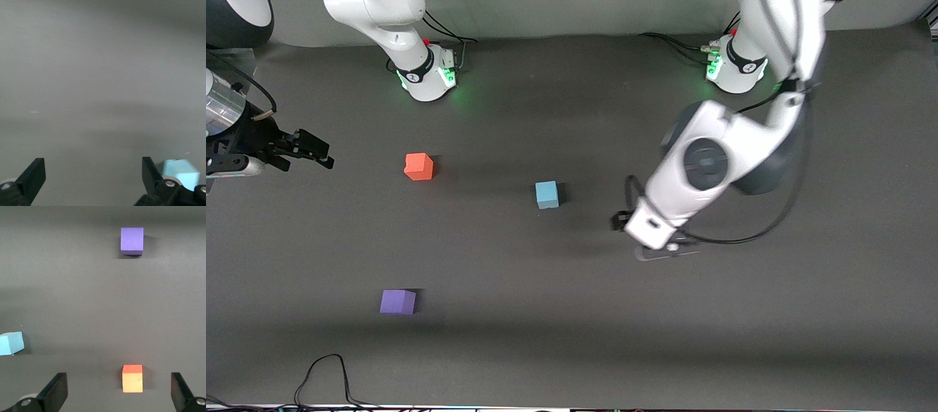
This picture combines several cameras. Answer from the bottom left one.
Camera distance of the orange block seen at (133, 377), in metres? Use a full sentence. The orange block seen at (133, 377) appears at a camera distance of 0.534 metres.
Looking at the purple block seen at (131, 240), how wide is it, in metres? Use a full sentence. To grasp the purple block seen at (131, 240), the gripper must open about 0.063 metres.
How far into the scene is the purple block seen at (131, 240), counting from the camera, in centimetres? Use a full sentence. The camera is separated from the purple block seen at (131, 240) by 48.3 centimetres.
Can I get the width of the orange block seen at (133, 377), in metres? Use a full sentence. To grasp the orange block seen at (133, 377), the gripper must open about 0.062 metres.
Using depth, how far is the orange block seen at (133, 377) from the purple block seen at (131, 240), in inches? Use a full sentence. The real-world distance between the orange block seen at (133, 377) and the purple block seen at (131, 240) is approximately 15.6 inches.
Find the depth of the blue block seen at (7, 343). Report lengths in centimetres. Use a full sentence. Looking through the camera, the blue block seen at (7, 343) is about 53.7 centimetres away.
